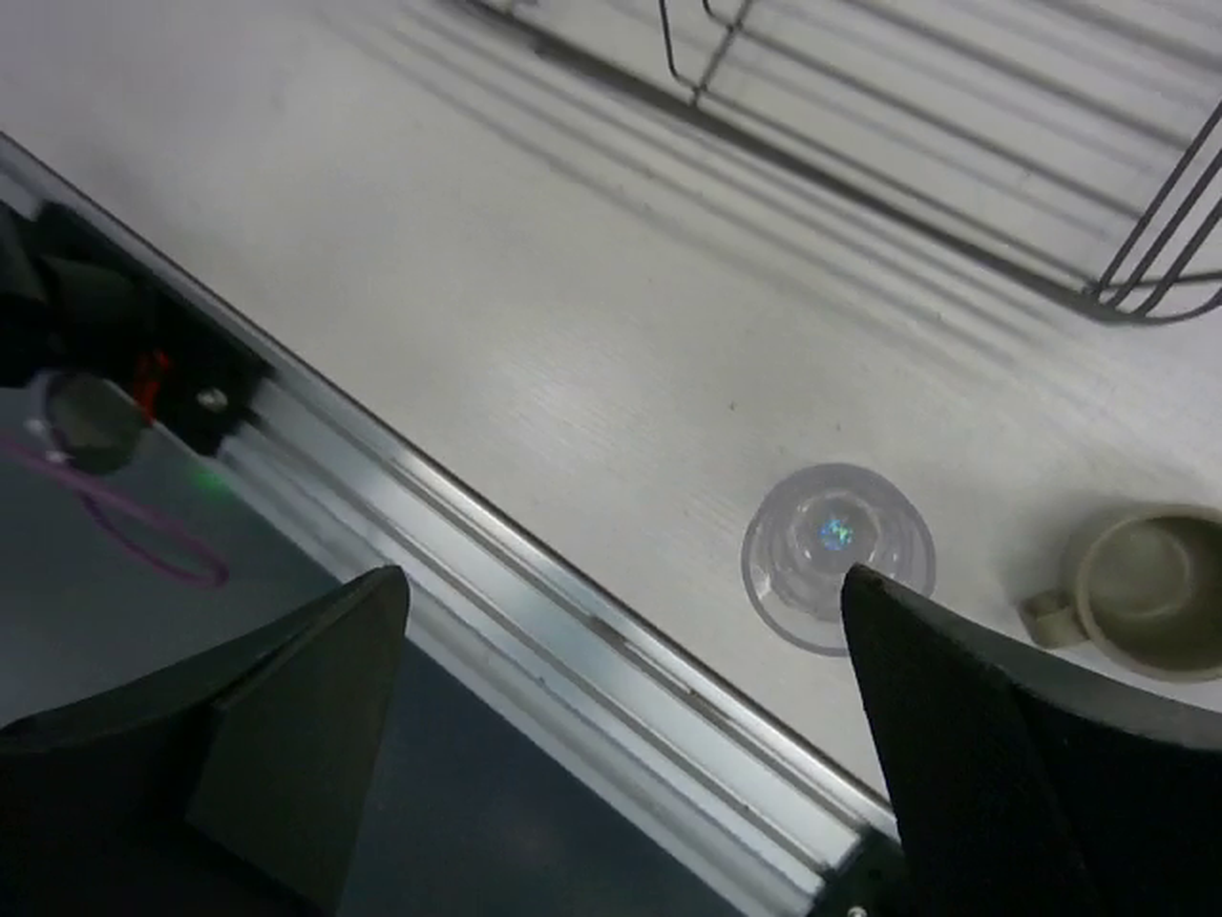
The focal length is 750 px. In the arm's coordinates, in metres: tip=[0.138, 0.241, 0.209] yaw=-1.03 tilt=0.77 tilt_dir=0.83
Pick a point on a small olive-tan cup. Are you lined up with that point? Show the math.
Small olive-tan cup: pixel (1138, 593)
Spot straight below the gripper: (748, 442)
Offset right in the image ≈ 0.167 m
Offset up in the image ≈ -0.056 m
Image right, in the arm's axes = (cos(yaw), sin(yaw)) = (cos(-1.03), sin(-1.03)) = (0.515, -0.857)
Image up, in the arm's axes = (-sin(yaw), cos(yaw)) = (0.857, 0.515)
Move = offset right × image right + offset up × image up = 0.167 × (0.515, -0.857) + (-0.056) × (0.857, 0.515) = (0.038, -0.172) m
New position = tip + move = (0.138, 0.241) + (0.038, -0.172) = (0.176, 0.069) m
Length of the move = √(0.038² + (-0.172)²) = 0.176 m
Lined up (within 0.02 m)? 0.176 ≥ 0.02, so no
